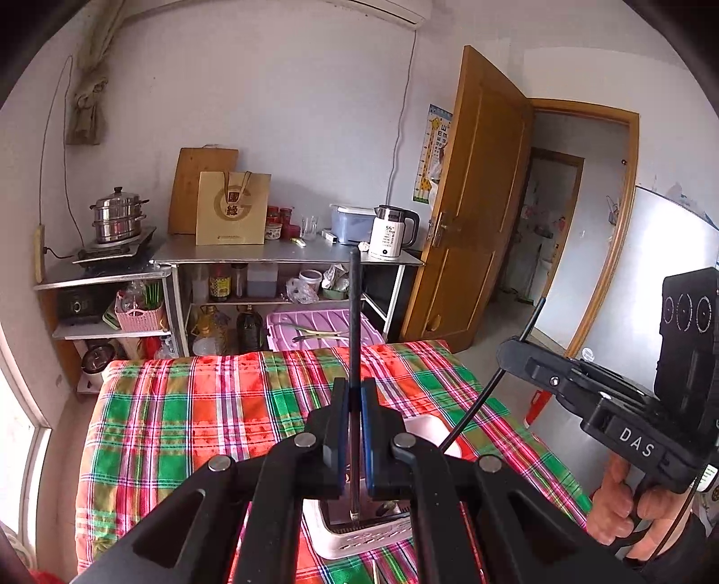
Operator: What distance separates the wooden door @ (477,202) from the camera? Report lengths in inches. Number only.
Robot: 52.5
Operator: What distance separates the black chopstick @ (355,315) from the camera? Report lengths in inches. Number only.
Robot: 4.4
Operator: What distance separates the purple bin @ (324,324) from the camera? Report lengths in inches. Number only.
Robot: 55.8
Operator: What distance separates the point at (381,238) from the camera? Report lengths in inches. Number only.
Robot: 47.4
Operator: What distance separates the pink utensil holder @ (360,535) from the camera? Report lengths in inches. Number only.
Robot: 7.6
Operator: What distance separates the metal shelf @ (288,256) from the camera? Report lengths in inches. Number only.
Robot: 42.1
